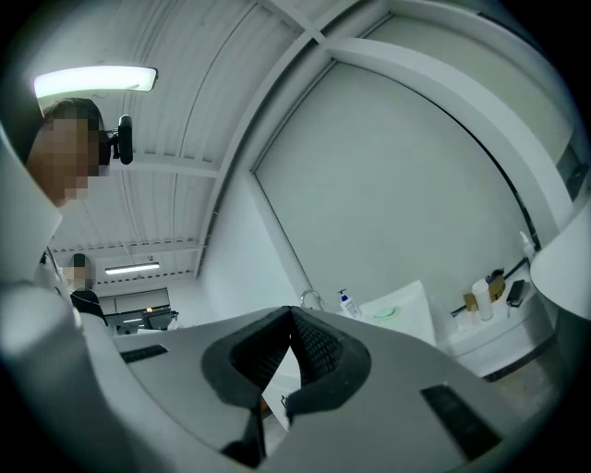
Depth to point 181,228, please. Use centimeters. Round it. 217 centimeters
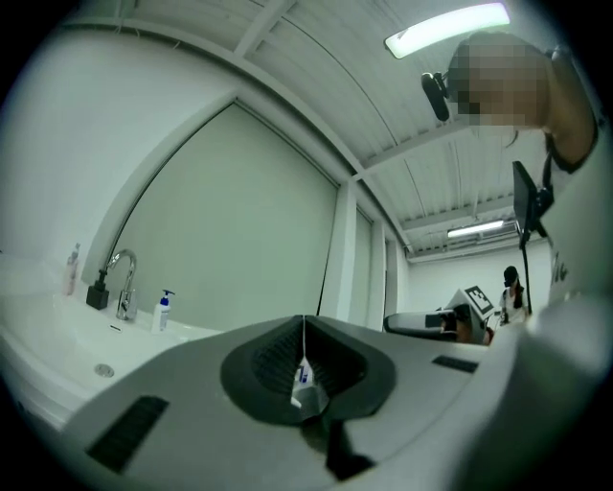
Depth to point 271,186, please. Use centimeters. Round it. 111 centimeters
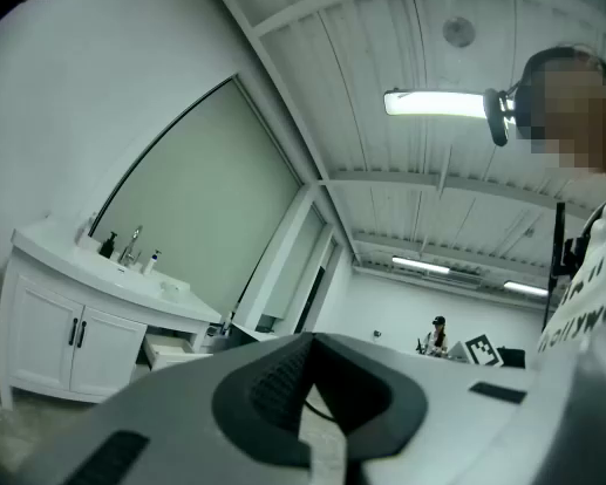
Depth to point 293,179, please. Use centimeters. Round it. 226 centimeters
